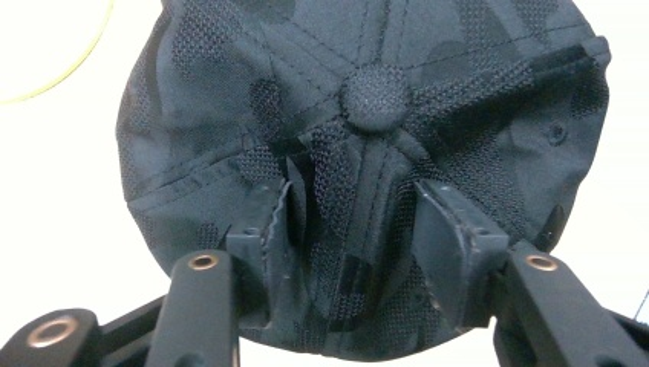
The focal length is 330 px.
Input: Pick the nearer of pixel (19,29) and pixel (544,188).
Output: pixel (544,188)
